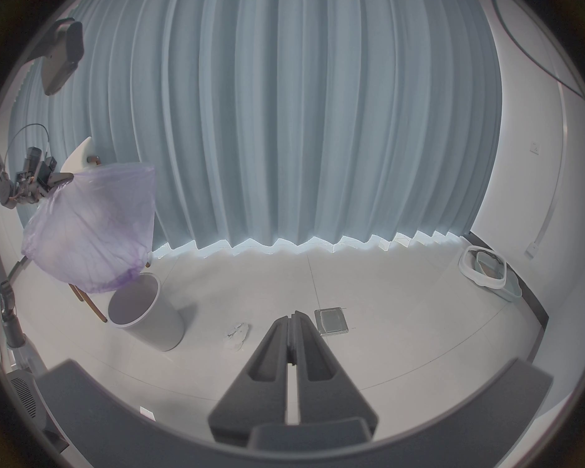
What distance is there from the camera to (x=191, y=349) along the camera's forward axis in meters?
0.451

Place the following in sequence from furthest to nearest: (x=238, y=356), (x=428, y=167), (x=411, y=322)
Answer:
(x=428, y=167) → (x=411, y=322) → (x=238, y=356)

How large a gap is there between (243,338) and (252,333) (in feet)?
0.156

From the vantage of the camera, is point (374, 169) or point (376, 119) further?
point (374, 169)

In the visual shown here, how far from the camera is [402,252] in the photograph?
35.01 inches

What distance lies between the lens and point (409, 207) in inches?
32.94

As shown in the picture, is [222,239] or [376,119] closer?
[376,119]

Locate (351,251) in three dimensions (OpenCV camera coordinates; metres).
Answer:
(0.347, 0.103, 0.916)

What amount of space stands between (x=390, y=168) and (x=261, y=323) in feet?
3.043

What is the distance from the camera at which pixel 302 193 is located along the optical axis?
76.8 centimetres

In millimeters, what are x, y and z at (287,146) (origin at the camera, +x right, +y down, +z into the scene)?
(-25, -401, 690)

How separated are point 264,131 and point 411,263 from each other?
103.5 cm

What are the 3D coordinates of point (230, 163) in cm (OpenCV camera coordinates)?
(-29.5, -33.4, 70.4)

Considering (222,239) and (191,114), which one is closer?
(191,114)

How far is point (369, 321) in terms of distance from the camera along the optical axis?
0.549 meters

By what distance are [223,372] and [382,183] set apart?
3.439ft

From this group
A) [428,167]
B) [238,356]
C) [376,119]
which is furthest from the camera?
[428,167]

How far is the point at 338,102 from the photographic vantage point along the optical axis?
582 millimetres

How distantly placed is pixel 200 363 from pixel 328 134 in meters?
1.061

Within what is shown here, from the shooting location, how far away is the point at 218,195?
738 millimetres

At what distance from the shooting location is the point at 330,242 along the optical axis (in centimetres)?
94.9

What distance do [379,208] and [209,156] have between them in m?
0.938

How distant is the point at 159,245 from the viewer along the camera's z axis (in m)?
0.881
